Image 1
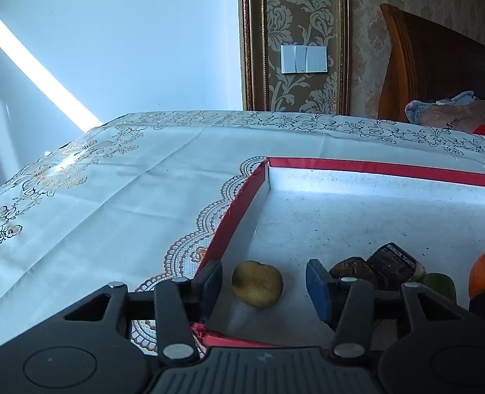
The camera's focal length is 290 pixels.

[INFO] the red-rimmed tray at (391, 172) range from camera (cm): 25.7
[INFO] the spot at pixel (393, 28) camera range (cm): 89.9
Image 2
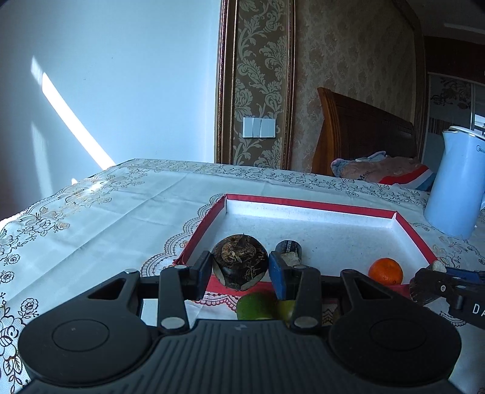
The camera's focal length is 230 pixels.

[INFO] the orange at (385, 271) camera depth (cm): 20.7
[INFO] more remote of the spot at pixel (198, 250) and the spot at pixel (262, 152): spot at pixel (262, 152)
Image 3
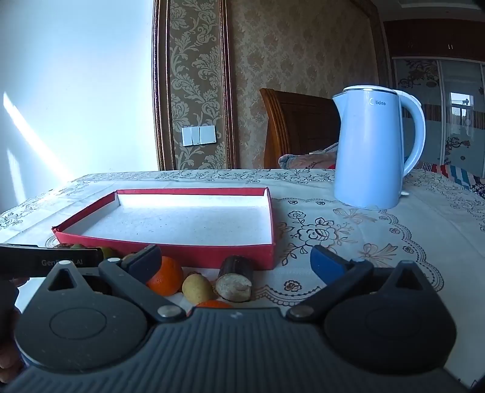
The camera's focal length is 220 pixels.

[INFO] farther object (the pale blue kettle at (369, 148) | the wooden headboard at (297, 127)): wooden headboard
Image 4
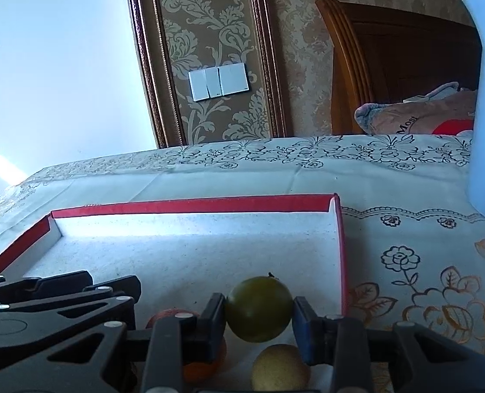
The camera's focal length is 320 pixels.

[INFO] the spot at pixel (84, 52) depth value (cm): 78.3
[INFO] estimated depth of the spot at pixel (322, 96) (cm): 114.1
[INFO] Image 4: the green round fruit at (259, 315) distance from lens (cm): 12.6
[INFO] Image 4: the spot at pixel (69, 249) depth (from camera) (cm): 31.4
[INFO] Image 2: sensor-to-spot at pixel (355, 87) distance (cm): 131.4
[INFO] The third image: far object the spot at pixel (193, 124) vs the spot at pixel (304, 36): spot at pixel (304, 36)
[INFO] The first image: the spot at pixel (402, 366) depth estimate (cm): 4.7
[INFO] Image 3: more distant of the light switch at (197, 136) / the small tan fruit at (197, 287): light switch
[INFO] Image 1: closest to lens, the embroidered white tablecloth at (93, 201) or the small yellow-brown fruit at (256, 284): small yellow-brown fruit
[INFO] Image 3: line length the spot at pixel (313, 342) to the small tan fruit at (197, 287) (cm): 16.2
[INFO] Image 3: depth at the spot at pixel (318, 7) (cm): 138.5
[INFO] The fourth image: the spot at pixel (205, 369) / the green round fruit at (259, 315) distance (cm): 5.1
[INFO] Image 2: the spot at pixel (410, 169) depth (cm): 131.1
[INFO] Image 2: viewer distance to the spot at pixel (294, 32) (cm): 88.3
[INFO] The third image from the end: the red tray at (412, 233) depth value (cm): 28.3
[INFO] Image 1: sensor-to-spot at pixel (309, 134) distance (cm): 42.7
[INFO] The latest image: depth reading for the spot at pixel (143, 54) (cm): 79.6
